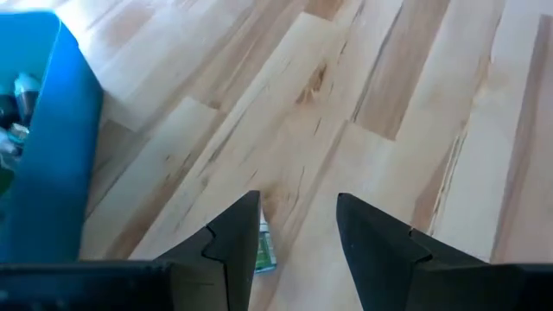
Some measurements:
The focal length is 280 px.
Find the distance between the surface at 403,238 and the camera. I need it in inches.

2.7 in

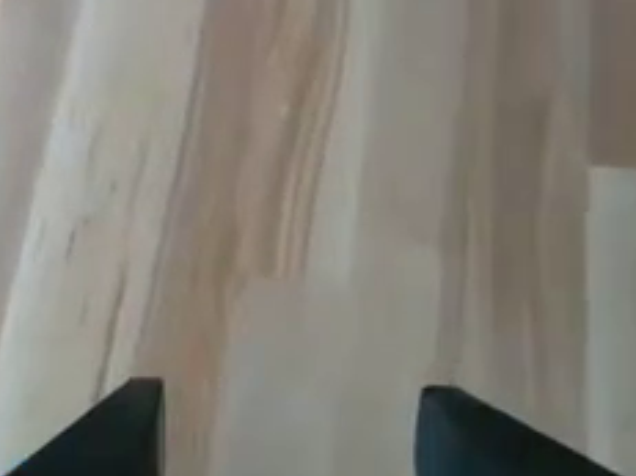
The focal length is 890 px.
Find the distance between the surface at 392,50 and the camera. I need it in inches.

15.3 in

